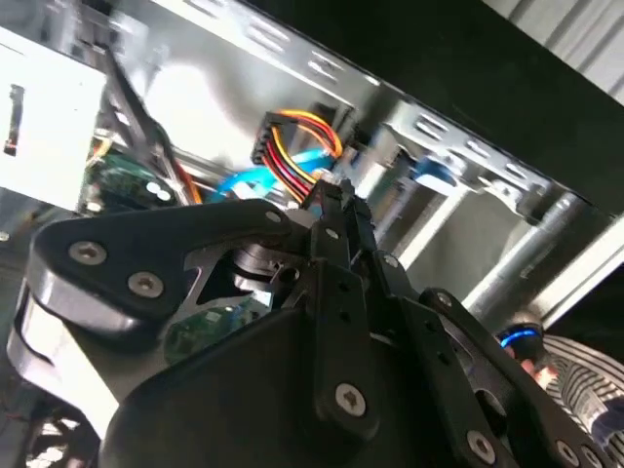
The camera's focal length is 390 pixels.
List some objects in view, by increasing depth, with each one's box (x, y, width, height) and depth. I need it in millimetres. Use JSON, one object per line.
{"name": "blue cable", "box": [411, 158, 45, 28], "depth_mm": 168}
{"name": "black cable", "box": [89, 45, 105, 160], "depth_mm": 195}

